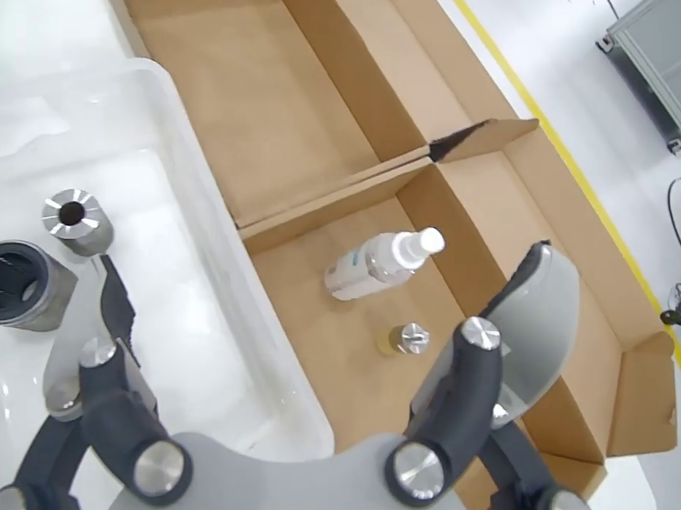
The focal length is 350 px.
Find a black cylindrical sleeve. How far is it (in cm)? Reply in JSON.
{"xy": [16, 290], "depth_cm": 23.4}
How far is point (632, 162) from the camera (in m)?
1.722
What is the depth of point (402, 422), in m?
0.310
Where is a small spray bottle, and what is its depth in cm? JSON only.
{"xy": [378, 266], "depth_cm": 24.5}
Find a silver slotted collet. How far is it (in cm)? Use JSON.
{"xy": [74, 218], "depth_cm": 25.4}
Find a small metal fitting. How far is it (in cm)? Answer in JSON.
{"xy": [407, 337], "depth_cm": 28.6}
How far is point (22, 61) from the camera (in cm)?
32.1
